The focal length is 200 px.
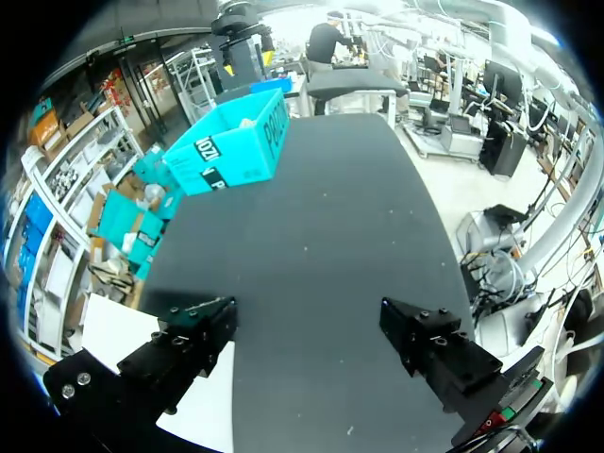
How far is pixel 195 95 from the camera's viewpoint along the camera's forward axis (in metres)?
2.54

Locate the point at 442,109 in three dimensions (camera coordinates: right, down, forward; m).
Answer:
(1.543, -1.402, 1.581)

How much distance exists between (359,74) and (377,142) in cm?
150.4

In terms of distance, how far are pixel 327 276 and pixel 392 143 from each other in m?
0.46

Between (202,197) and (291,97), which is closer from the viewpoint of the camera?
(202,197)

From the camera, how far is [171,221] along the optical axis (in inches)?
18.89

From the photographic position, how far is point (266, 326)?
281 mm

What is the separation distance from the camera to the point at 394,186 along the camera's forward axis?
0.41m

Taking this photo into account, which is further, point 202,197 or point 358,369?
point 202,197

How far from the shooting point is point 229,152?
41.9 cm

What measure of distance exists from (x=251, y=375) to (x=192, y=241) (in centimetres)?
32.5

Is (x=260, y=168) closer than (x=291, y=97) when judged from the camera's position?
Yes

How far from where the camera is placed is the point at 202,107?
2.73m

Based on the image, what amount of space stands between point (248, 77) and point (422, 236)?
5.967 ft

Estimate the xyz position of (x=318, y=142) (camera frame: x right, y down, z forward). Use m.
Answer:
(0.033, -0.274, 0.573)

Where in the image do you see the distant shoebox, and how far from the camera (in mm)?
(230, 142), 399 mm

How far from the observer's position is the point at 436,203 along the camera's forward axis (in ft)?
4.10

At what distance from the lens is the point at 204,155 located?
1.374 ft
